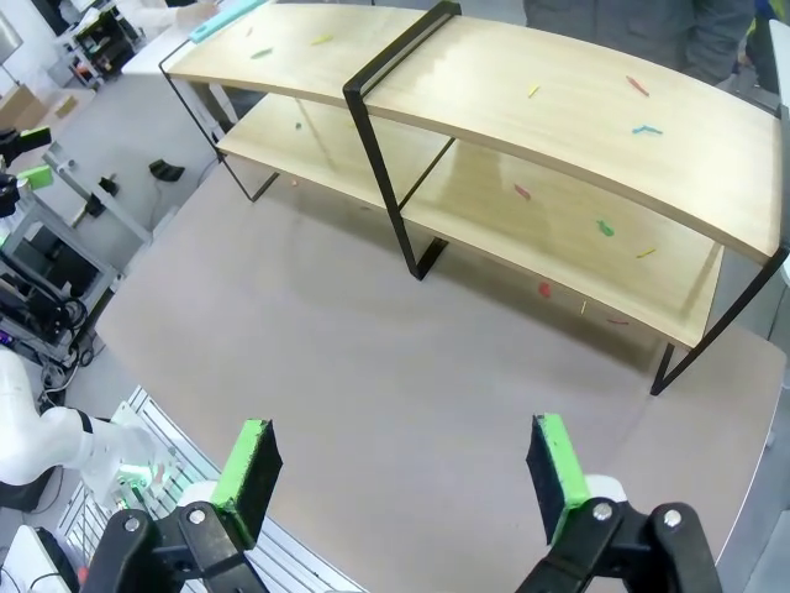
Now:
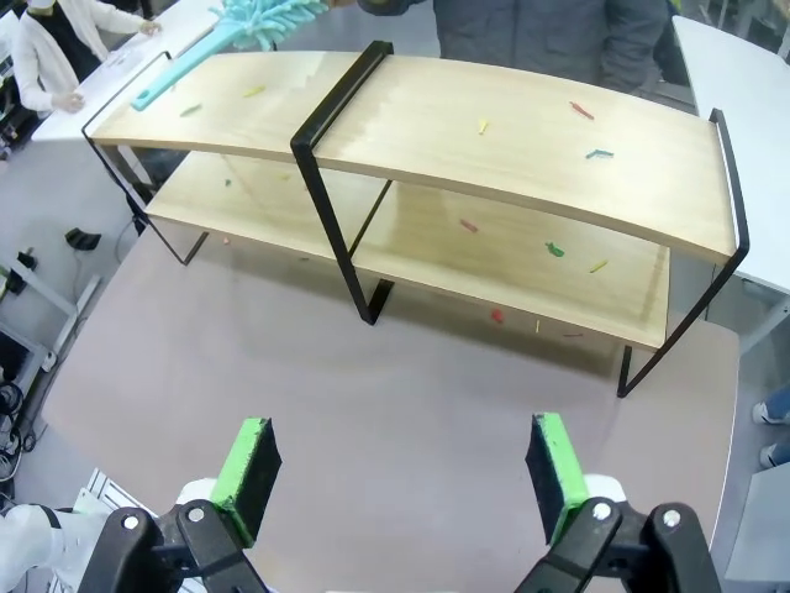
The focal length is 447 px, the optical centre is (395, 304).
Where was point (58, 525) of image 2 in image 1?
[90, 430]
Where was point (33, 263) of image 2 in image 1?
[115, 189]
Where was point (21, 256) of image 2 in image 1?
[103, 181]
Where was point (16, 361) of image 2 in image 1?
[85, 279]
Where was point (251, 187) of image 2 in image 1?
[319, 131]
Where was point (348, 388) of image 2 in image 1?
[385, 338]
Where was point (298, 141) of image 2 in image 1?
[350, 87]
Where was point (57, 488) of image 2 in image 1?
[102, 401]
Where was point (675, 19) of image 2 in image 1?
[772, 23]
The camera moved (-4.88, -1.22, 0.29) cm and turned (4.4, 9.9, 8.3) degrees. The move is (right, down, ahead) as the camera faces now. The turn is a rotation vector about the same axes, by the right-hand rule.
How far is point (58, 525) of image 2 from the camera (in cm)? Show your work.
Same point in image 1: (90, 430)
Lens distortion: too large to triangulate
Estimated depth ≈ 54.4 cm
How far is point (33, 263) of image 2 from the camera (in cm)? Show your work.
Same point in image 1: (115, 189)
Lens distortion: too large to triangulate
Estimated depth ≈ 219.2 cm
